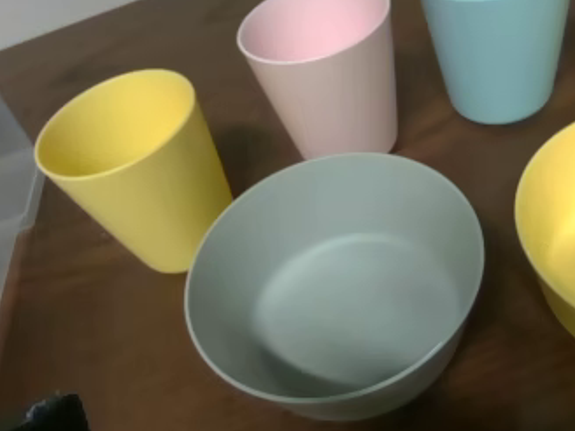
Measured in 3D, the distance from the spot at (x=498, y=41) to the spot at (x=270, y=186) is 13 cm.
The distance from the camera to the spot at (x=155, y=211) is 27 cm.
distance from the spot at (x=146, y=332) to the spot at (x=107, y=219) is roughly 6 cm
From the lens, the spot at (x=113, y=27) is about 55 cm away.
The vector from the spot at (x=67, y=233) to the spot at (x=155, y=211) has a length of 12 cm.
The spot at (x=498, y=41) sits 26 cm from the camera.
Seen from the camera, the spot at (x=146, y=332) lies at a depth of 29 cm.
In this image, the depth of the spot at (x=67, y=233) is roughly 36 cm.
